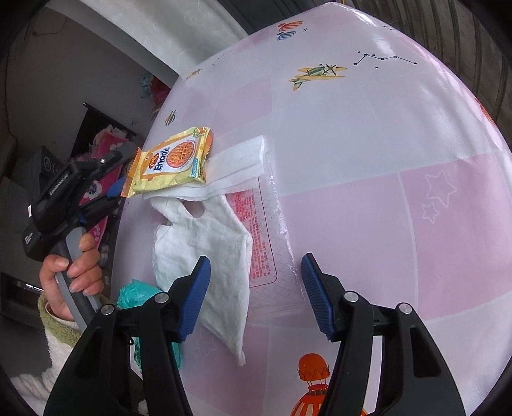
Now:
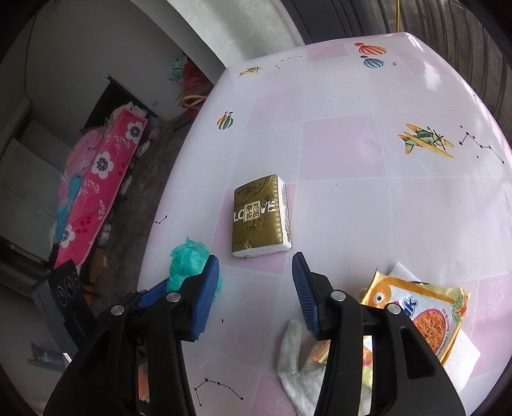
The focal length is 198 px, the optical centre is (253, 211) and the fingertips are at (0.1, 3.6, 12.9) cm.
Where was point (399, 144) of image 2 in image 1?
[289, 86]
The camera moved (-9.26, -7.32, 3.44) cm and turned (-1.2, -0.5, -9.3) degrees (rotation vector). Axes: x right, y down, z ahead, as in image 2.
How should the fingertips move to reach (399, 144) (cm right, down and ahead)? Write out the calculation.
In image 1: (289, 86)
Lens distortion: too large to triangulate
Depth ≈ 16.5 cm
Right of the camera ≈ 16.1 cm
Down from the camera ≈ -7.4 cm
From the fingertips = (right, down, depth) - fingertips = (16.1, -7.4, 16.5) - (0.1, 3.6, 12.9) = (16.0, -11.0, 3.6) cm
Is that point where the fingertips would close? no
